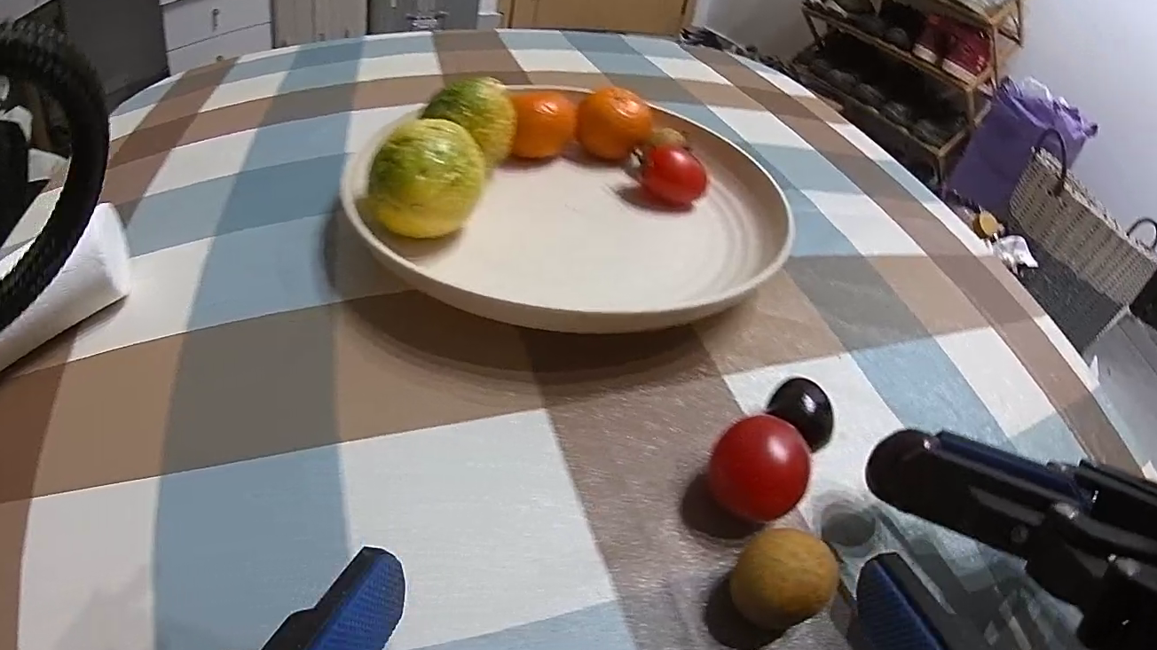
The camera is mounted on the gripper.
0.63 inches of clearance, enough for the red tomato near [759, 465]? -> No
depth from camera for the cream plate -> Roughly 9.5 inches
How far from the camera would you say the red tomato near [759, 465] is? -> Roughly 6.2 inches
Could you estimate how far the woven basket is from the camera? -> Roughly 35.1 inches
